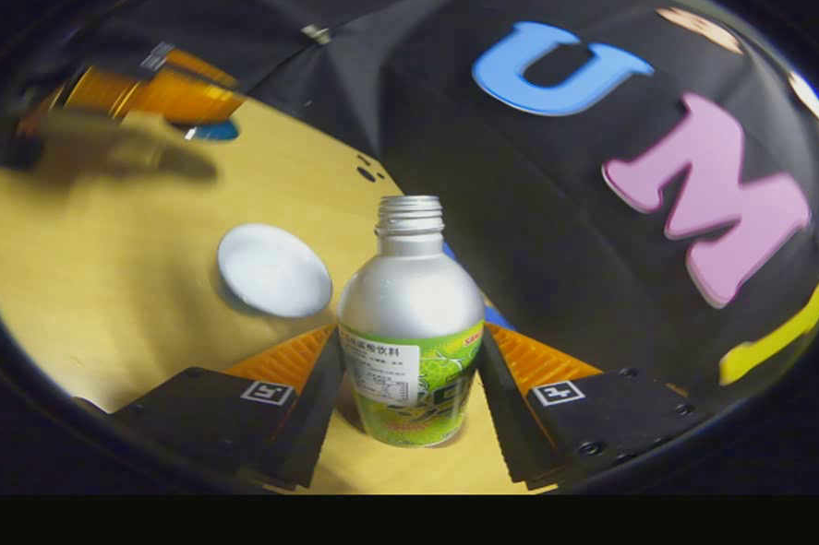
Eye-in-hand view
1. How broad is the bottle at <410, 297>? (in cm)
6 cm
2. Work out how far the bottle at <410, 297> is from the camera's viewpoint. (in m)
0.11 m
